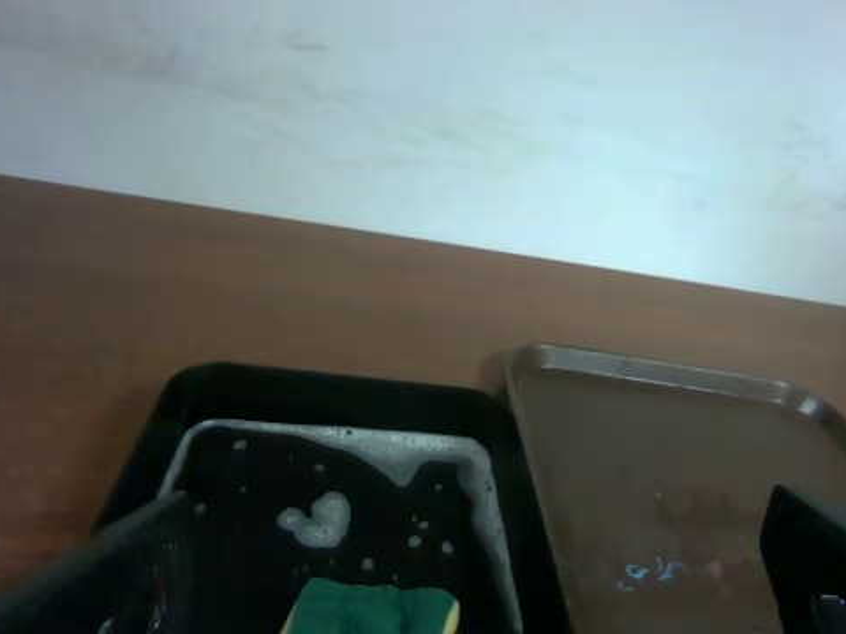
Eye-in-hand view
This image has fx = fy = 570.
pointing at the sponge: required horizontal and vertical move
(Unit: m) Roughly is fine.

0.06 to the left and 0.13 down

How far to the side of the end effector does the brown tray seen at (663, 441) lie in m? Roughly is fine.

0.13 to the right

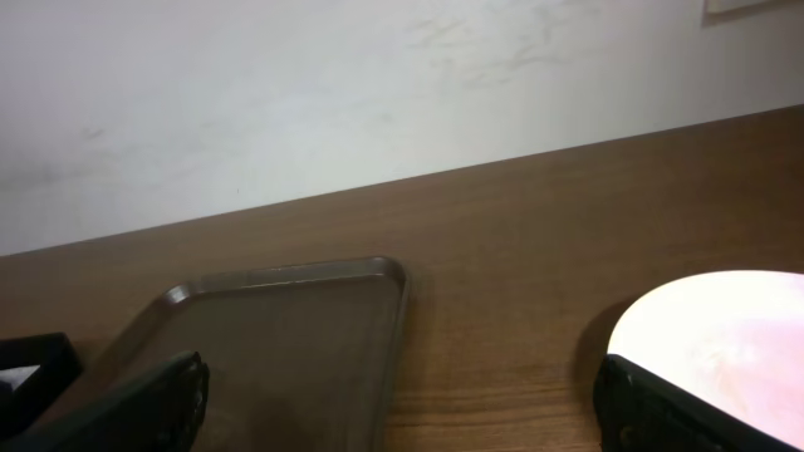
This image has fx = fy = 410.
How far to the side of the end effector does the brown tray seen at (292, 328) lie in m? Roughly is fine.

0.10 to the left

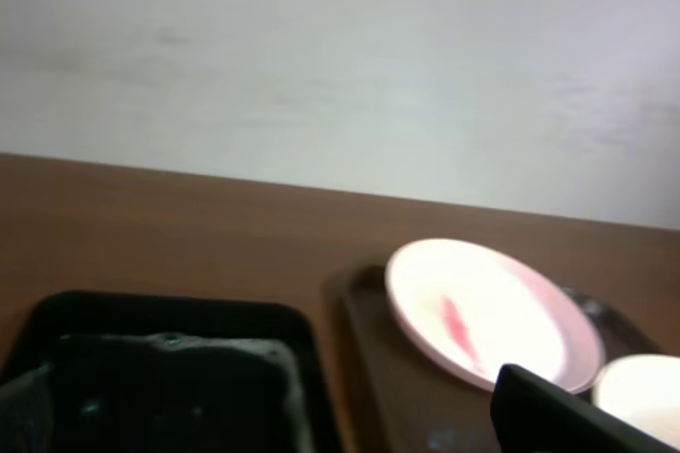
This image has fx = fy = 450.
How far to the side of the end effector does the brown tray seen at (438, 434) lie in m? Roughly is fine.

0.11 to the right

